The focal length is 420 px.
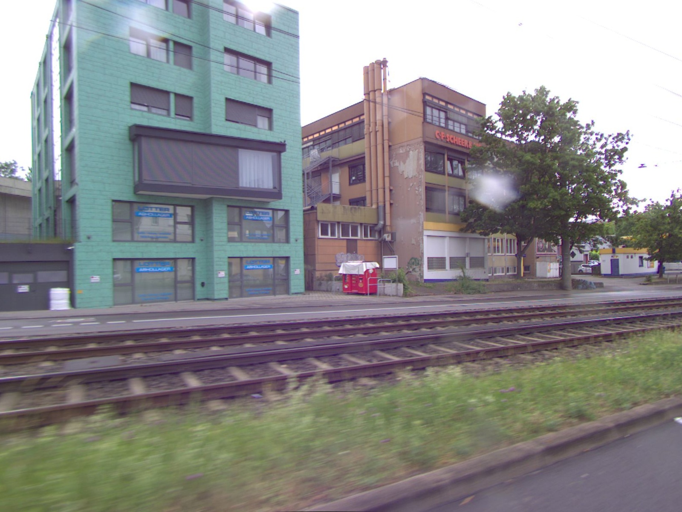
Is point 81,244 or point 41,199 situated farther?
point 41,199

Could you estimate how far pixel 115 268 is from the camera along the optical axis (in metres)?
21.9

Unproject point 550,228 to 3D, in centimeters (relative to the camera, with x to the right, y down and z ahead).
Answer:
(1570, -195, 3196)

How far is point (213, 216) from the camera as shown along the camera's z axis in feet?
78.5

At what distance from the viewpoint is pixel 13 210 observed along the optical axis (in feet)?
161

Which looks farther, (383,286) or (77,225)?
(383,286)

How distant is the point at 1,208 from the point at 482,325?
57.3 meters

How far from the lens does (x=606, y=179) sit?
37424 millimetres

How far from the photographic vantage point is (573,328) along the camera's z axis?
10.4 metres

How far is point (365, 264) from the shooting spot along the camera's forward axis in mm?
26224

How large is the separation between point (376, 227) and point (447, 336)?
2836 centimetres

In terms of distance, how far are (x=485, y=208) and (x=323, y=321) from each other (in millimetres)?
24549

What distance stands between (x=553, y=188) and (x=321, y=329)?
25.9 m

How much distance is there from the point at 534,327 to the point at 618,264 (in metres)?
51.2

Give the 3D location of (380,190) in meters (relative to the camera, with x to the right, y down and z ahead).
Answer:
(3.30, -5.26, 35.62)

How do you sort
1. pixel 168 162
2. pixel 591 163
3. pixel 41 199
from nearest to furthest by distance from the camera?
pixel 168 162, pixel 591 163, pixel 41 199

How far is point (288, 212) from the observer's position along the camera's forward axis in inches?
1078

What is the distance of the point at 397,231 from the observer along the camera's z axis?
35403 mm

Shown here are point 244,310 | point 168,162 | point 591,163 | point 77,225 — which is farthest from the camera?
point 591,163

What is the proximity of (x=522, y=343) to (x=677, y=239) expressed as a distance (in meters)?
45.9

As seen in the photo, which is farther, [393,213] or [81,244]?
[393,213]

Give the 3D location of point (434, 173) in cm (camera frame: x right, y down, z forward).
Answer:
(775, -654, 3504)

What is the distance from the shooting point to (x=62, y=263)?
20.7 meters
